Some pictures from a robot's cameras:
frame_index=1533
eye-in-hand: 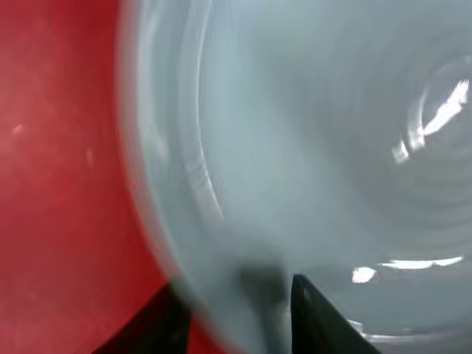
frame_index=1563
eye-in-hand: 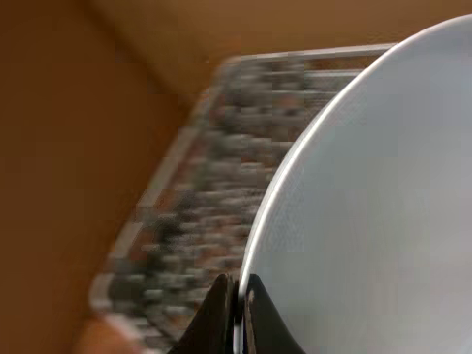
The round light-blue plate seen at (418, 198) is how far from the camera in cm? 12.4 centimetres
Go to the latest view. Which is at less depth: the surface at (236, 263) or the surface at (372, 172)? the surface at (372, 172)
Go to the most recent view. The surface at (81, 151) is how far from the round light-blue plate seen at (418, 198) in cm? 60.5 centimetres
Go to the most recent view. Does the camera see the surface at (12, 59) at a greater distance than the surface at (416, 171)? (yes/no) yes
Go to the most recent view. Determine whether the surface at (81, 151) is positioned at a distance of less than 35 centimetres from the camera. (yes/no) no
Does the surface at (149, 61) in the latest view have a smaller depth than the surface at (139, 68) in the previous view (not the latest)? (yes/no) no
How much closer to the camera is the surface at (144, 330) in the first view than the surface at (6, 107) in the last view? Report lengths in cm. 45.3 centimetres
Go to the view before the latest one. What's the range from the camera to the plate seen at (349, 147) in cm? 9.9 centimetres
